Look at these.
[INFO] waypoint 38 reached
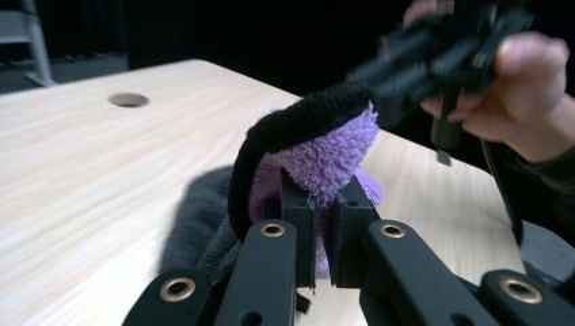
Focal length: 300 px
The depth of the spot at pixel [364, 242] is 7 centimeters.
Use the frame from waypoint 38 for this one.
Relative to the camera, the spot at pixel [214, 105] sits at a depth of 46 centimeters.
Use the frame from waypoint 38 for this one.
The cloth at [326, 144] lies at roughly 8 centimeters from the camera.
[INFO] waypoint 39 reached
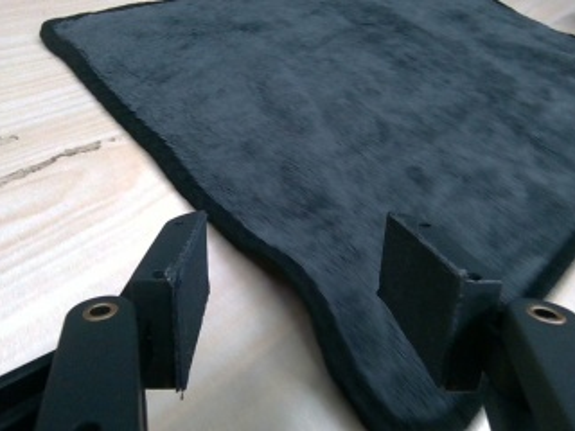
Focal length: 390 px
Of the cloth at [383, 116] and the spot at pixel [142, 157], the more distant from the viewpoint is the cloth at [383, 116].
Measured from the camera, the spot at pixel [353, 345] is 15 centimeters away.
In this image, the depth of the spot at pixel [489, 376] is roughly 7 centimeters.
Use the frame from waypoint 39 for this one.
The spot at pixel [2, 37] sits 22 centimeters from the camera.
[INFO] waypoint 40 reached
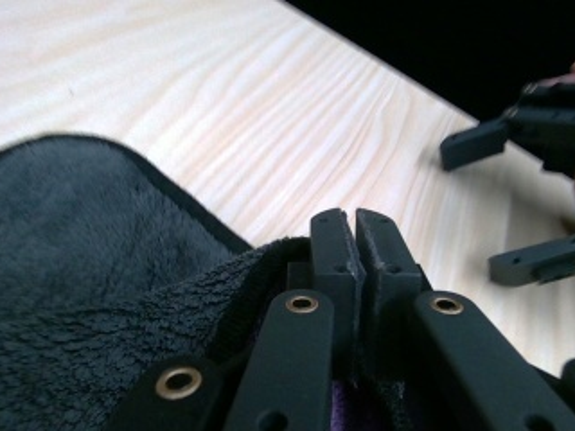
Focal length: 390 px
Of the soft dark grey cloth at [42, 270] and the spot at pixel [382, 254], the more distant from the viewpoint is the soft dark grey cloth at [42, 270].
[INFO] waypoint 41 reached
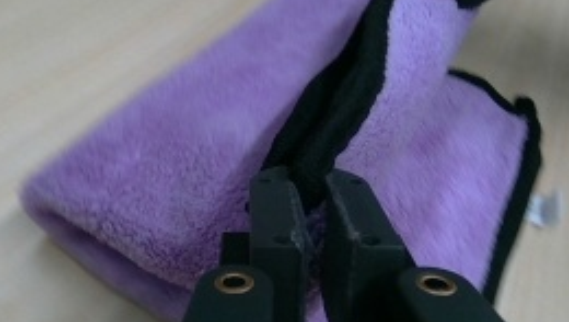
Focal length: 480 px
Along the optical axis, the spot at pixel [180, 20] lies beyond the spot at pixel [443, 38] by 6 centimeters.
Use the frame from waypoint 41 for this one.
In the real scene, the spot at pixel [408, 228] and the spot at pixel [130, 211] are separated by 11 centimeters, point to point.
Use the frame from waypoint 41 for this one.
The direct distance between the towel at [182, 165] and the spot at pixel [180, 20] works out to 12 centimeters.
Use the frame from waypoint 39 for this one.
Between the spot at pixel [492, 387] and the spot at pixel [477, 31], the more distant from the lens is the spot at pixel [477, 31].
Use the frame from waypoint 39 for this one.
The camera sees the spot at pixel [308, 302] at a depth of 15 centimeters.
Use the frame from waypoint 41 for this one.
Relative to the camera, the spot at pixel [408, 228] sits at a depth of 20 centimeters.
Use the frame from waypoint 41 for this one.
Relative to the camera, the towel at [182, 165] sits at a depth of 16 centimeters.
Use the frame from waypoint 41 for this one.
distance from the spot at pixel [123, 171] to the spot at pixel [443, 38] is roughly 13 centimeters
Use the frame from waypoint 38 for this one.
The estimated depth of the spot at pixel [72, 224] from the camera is 22 centimeters.
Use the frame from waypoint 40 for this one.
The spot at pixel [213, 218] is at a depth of 16 centimeters.
